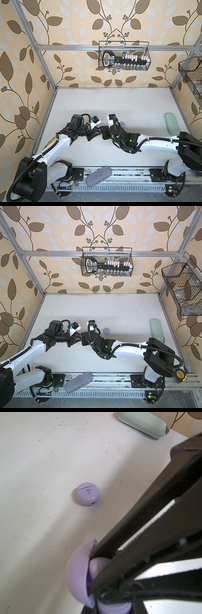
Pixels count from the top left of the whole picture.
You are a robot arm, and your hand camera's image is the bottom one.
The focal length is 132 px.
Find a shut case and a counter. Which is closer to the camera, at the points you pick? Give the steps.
Shut case: pixel (87, 494), depth ≈ 26.4 cm
Counter: pixel (8, 505), depth ≈ 23.9 cm
Compare the depths: 23.9 < 26.4
Answer: counter
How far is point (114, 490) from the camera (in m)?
0.31
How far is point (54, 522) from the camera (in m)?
0.24
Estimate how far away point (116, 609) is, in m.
0.07
